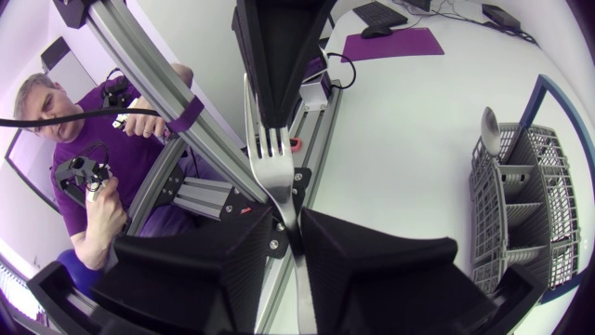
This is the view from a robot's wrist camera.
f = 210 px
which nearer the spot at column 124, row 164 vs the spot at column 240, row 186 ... spot at column 240, row 186
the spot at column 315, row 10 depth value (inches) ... 3.7
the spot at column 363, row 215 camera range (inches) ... 12.3
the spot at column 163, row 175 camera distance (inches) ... 21.3
